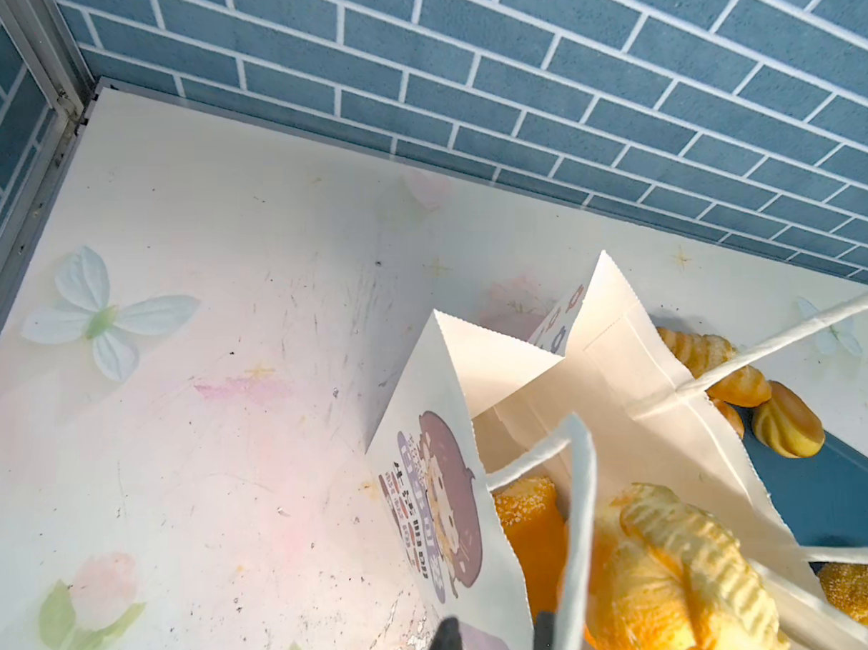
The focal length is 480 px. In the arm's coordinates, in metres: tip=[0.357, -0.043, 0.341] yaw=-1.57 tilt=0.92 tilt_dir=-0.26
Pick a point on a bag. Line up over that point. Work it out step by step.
Bag: at (465, 438)
Spot straight below the gripper: (352, 597)
Gap right in the image ≈ 0.010 m
Gap up in the image ≈ 0.052 m
Image right, in the arm's axes = (cos(yaw), sin(yaw)) = (cos(-1.57), sin(-1.57)) = (0.001, -1.000)
Image up, in the arm's axes = (-sin(yaw), cos(yaw)) = (1.000, 0.001)
Move = gap right × image right + gap up × image up = 0.010 × (0.001, -1.000) + 0.052 × (1.000, 0.001) = (0.052, -0.010) m
Target = tip + move = (0.357, -0.043) + (0.052, -0.010) = (0.409, -0.053) m
Length of the move = √(0.052² + (-0.010)²) = 0.053 m
Already lined up (within 0.02 m)? 0.053 ≥ 0.02, so no
